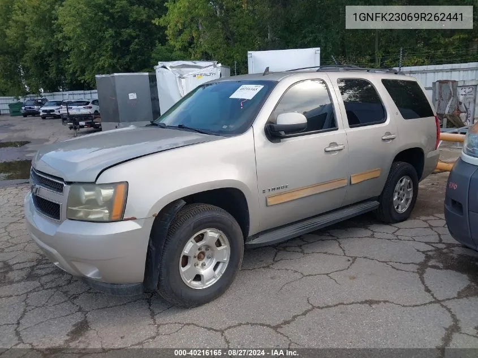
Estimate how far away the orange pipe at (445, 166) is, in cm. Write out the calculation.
Edge pixels: (436, 166), (452, 167)
Real size ≈ 28.5 cm
Apparent size = √((452 - 436)² + (167 - 166)²) = 16 px
Focal length ≈ 410 px
Distance = focal length · real size / apparent size = 410 · 28.5 / 16 = 730.3 cm
